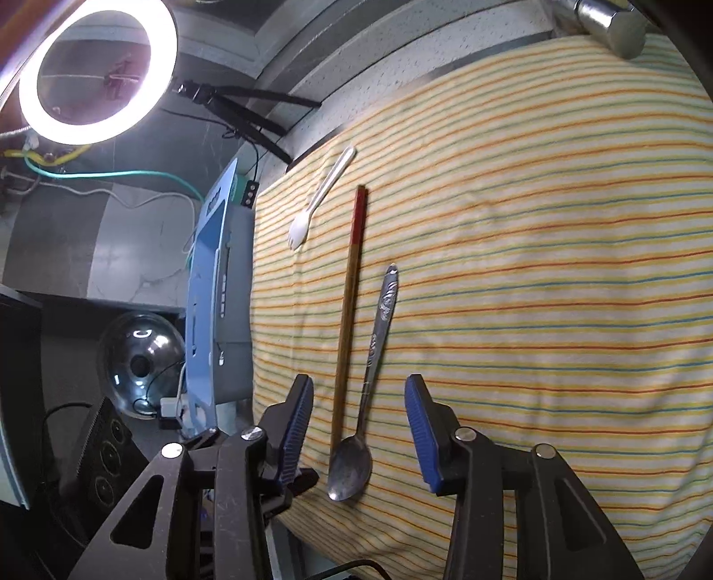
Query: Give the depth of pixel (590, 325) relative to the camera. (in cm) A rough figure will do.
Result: 8 cm
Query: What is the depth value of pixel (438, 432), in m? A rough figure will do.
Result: 0.08 m
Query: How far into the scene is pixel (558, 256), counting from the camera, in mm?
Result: 96 mm
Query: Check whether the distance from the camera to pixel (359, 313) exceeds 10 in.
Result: No
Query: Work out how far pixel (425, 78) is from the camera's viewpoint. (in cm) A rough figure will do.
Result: 19 cm
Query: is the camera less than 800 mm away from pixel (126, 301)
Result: Yes
